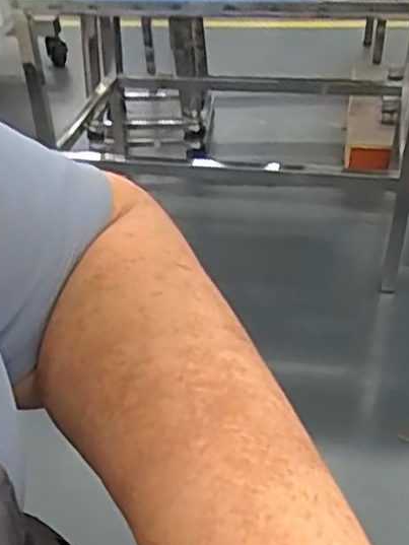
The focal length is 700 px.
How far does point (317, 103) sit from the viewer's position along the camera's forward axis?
2315 mm

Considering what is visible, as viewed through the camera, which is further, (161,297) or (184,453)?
(161,297)

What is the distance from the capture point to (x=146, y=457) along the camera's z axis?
0.665 feet

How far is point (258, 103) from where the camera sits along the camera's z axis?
2.337 meters

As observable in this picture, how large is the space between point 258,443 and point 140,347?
57 mm

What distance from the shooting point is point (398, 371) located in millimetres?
1416

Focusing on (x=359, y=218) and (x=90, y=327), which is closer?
(x=90, y=327)

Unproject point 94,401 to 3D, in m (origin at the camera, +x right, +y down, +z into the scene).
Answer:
(-0.038, 0.045, 0.236)

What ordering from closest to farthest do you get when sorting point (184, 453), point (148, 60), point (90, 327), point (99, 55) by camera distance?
1. point (184, 453)
2. point (90, 327)
3. point (99, 55)
4. point (148, 60)

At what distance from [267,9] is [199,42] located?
856mm

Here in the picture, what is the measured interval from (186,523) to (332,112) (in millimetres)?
2151

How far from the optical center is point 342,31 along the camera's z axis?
2.638 metres

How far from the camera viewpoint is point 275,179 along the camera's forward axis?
1.903 metres

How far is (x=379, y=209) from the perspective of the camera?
190.0 centimetres

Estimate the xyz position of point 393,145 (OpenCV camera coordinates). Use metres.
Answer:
(0.521, -0.340, 2.025)

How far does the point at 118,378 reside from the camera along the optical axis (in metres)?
0.230

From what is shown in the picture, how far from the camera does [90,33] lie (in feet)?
6.432

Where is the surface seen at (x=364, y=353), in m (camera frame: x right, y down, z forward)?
(0.323, 0.167, 1.412)

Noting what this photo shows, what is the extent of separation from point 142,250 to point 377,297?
1482 mm

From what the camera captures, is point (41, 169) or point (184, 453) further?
point (41, 169)

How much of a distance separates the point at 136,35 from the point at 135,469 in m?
2.345

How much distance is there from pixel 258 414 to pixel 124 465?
4.4cm

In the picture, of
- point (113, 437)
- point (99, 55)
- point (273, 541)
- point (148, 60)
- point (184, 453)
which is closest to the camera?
point (273, 541)
